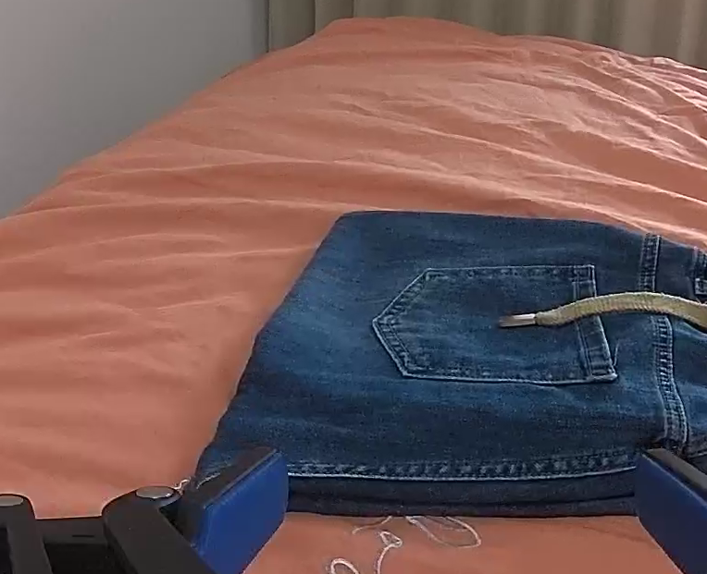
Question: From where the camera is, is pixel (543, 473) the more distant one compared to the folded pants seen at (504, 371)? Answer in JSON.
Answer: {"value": false}

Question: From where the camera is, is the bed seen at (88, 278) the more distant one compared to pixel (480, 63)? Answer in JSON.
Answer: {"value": false}

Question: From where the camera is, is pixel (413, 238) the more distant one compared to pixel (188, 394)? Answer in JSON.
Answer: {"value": true}

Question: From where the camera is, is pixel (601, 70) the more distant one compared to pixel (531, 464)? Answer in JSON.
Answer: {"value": true}

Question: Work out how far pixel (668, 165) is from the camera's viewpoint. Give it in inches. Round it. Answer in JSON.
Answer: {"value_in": 26}

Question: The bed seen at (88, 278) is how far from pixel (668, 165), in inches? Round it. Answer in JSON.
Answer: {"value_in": 22}

